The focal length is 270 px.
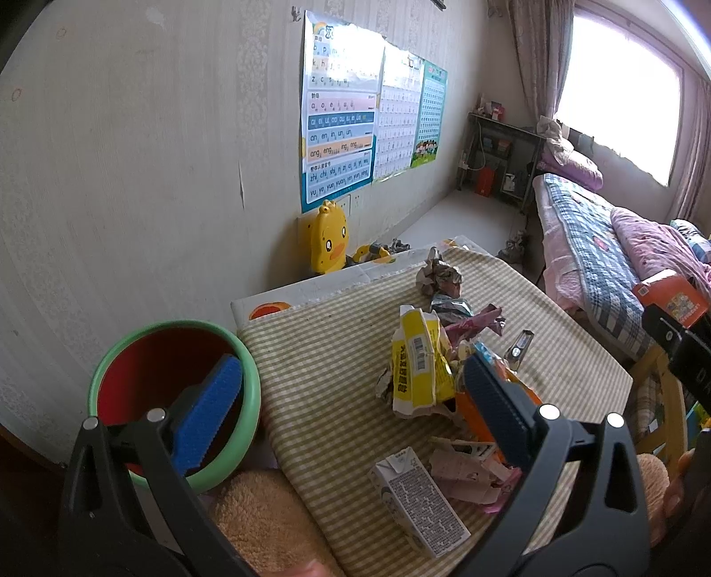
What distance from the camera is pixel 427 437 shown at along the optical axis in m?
0.262

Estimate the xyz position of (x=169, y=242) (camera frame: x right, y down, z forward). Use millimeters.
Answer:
(-371, -72, 457)

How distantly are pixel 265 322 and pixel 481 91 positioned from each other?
2.779m

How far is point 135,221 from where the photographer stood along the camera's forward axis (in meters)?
0.372

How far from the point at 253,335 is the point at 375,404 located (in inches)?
7.41

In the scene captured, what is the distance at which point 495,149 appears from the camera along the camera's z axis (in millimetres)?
2120

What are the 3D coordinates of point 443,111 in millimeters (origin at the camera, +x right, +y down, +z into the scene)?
(549, -1025, 1386)

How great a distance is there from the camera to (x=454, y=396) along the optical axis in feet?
0.765

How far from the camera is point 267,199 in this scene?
64.3cm

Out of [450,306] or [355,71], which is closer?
[450,306]

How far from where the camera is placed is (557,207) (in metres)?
0.967

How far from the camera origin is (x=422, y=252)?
0.553m

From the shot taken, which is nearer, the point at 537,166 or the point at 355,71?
the point at 355,71

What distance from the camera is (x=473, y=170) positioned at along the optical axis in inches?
86.16

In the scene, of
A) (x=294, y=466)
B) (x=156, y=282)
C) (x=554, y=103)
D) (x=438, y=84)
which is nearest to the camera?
(x=294, y=466)

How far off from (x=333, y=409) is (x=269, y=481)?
0.113 metres

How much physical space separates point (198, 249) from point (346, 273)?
1.093ft

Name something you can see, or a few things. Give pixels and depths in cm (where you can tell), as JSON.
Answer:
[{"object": "yellow carton", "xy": [418, 369], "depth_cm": 25.2}, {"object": "checked tablecloth", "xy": [338, 355], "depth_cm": 34.8}, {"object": "tan plush cushion", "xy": [267, 519]}, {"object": "yellow duck toy", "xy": [327, 240], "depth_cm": 79.3}, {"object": "white drink carton", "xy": [418, 502], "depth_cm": 16.5}]
